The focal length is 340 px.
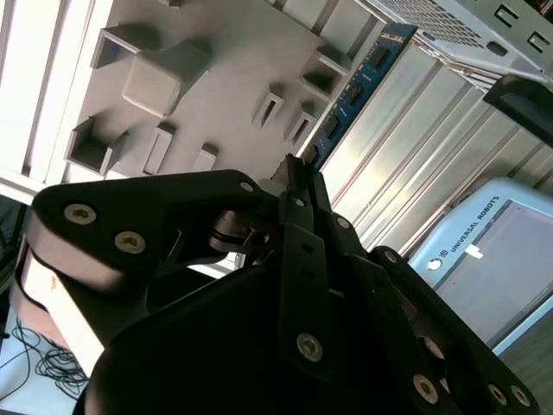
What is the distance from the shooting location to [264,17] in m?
0.29

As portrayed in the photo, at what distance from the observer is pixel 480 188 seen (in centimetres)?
36.3

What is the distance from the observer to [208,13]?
29.1 centimetres

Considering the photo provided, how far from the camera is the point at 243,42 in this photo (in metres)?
0.30

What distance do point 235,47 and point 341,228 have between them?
0.788 ft

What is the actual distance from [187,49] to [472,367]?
290mm

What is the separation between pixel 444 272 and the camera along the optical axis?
41.2 cm

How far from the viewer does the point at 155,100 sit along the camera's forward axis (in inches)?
7.54

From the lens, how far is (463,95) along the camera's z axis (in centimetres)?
33.9

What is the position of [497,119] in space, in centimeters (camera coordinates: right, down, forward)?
(23.1, -8.8, 35.3)

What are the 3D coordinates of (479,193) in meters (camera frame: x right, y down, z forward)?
(0.217, -0.012, 0.362)

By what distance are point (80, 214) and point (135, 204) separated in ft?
0.04

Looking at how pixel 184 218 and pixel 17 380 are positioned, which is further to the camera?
pixel 17 380

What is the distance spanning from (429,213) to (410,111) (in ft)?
0.44

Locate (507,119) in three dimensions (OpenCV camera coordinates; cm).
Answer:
(24.2, -8.8, 35.3)

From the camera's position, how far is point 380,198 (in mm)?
398

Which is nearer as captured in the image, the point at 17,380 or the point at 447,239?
the point at 447,239

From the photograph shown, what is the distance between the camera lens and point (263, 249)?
4.43 inches

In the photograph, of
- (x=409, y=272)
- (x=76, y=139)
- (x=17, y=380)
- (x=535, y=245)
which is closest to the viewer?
(x=409, y=272)

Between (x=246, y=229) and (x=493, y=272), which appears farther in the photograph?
(x=493, y=272)

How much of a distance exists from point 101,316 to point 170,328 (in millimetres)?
16

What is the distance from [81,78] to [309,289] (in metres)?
0.34

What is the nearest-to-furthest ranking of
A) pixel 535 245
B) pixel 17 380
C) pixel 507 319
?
pixel 535 245 → pixel 507 319 → pixel 17 380
